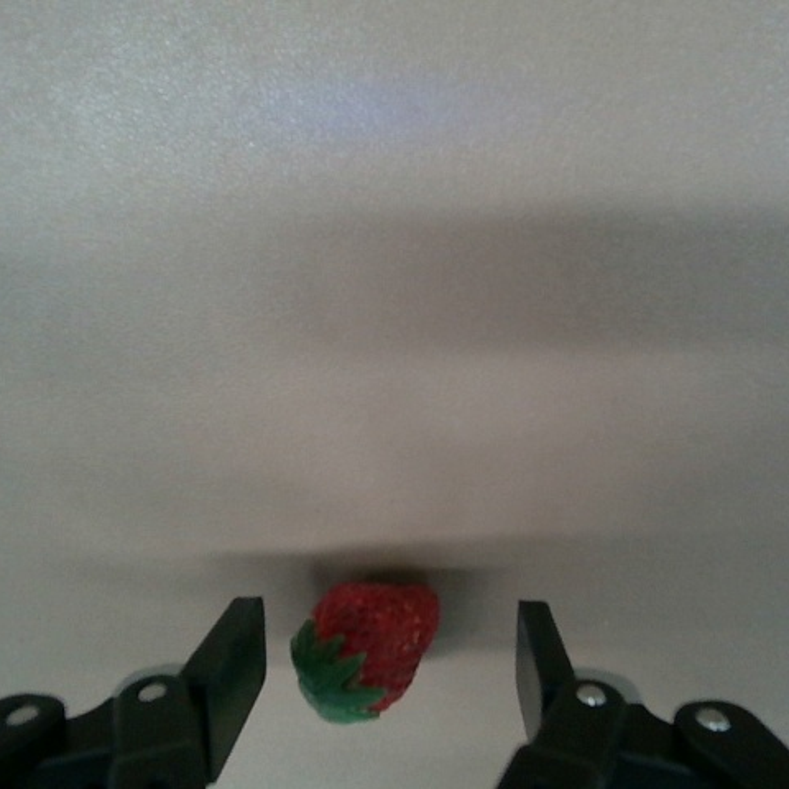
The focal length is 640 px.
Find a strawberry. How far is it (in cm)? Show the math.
Pixel: (364, 640)
Edge pixels: (318, 710), (404, 584)
Size in pixels = √((404 - 318)² + (710 - 584)²) = 153 px
True size ≈ 3.5 cm
Depth = focal length × true size / size in pixels = 640 × 3.5 / 153 = 14.6 cm
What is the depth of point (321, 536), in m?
0.169
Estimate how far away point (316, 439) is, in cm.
16.1
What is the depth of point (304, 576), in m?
0.173
